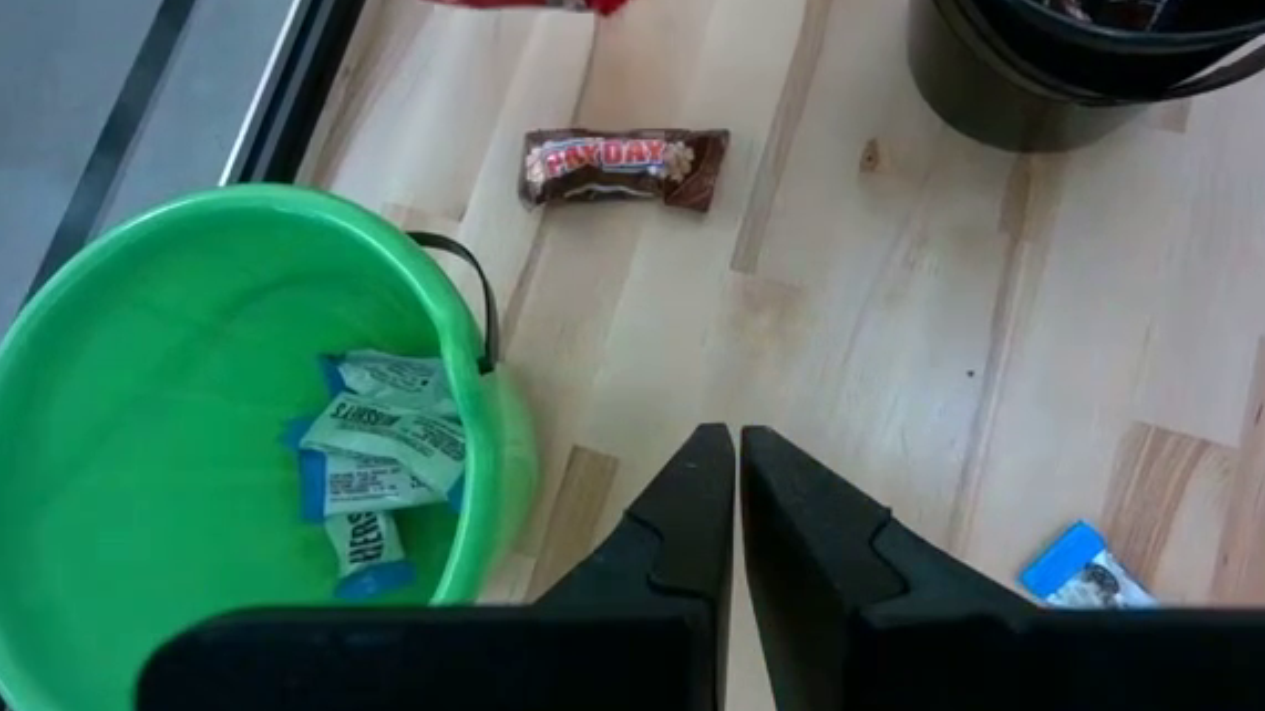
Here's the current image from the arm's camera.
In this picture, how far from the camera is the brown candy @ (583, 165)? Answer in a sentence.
The depth is 323 millimeters.
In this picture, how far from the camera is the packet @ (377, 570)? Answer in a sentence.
The depth is 303 millimeters.
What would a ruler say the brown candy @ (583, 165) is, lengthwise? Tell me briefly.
around 89 millimeters
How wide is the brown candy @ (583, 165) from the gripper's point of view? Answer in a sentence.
I'd estimate 30 millimeters.
